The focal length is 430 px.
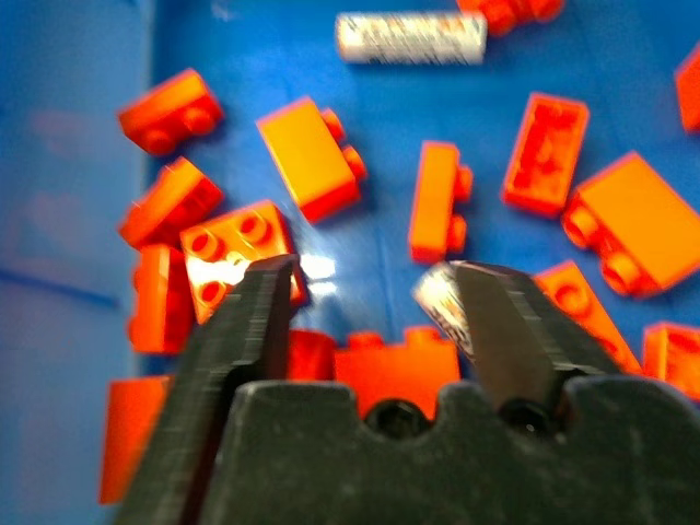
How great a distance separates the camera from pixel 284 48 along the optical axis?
0.16m

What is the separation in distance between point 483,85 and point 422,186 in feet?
0.16

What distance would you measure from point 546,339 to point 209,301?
0.281ft

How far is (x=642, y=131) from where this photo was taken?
0.13m

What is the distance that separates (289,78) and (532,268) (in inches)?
4.06

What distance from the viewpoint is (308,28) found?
0.16 m

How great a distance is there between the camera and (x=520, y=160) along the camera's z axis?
0.392ft

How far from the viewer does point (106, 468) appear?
10.7 centimetres

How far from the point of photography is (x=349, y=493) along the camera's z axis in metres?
0.05

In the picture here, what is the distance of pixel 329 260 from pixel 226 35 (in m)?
0.10

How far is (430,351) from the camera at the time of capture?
0.11 meters

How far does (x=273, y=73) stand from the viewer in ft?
0.50

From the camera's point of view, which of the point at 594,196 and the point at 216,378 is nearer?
the point at 216,378

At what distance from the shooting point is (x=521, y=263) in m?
0.12

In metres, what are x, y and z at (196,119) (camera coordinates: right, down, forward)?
(-0.048, -0.046, 0.140)

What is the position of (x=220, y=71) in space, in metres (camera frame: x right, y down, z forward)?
(-0.045, -0.069, 0.156)

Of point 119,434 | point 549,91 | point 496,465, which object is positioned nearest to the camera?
point 496,465

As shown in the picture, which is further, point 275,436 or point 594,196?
point 594,196

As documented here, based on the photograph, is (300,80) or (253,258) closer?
(253,258)

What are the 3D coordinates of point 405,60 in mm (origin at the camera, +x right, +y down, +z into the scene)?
(20, -67, 144)

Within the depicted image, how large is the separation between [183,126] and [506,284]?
11.5cm

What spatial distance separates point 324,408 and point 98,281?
0.11 m

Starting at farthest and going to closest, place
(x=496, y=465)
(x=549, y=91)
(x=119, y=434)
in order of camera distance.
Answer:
(x=549, y=91)
(x=119, y=434)
(x=496, y=465)
